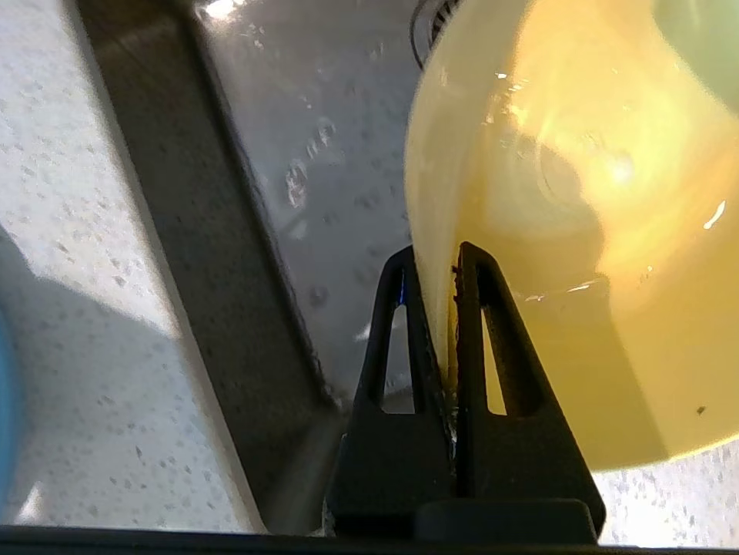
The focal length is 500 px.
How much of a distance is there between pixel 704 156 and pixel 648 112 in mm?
21

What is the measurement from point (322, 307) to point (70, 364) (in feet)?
0.715

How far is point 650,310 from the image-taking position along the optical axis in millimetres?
149

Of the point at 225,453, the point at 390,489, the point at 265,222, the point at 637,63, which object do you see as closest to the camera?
the point at 390,489

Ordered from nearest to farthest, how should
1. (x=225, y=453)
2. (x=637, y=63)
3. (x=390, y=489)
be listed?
(x=390, y=489) < (x=637, y=63) < (x=225, y=453)

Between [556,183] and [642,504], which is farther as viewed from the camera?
[642,504]

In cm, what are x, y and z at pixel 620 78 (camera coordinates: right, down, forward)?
(6.7, -5.3, 12.8)

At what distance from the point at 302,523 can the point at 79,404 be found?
107 millimetres

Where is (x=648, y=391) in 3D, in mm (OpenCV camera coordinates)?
(81, 33, 139)

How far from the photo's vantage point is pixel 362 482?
0.072 metres

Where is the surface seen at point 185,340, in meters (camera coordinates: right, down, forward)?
(-0.075, 0.026, 0.208)

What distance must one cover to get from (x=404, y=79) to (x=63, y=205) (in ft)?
0.969

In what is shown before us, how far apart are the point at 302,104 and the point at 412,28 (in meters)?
0.115

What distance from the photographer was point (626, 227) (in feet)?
0.479

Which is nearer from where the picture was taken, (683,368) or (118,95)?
(683,368)

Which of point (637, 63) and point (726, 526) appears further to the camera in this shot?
point (726, 526)

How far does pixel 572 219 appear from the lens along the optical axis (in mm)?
146

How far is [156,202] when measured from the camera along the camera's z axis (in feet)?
0.744

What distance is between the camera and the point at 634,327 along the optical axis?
5.90 inches

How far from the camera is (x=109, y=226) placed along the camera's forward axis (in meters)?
0.210

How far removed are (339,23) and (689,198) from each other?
0.361 m

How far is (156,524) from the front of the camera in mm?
203

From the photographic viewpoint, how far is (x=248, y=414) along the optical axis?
24.1 cm
